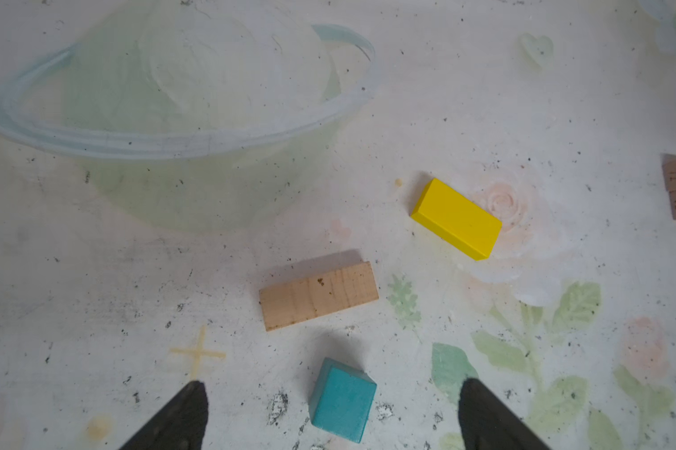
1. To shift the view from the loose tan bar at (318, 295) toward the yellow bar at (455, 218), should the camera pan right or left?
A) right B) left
A)
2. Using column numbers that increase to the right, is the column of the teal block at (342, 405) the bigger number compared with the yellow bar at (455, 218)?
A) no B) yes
A)
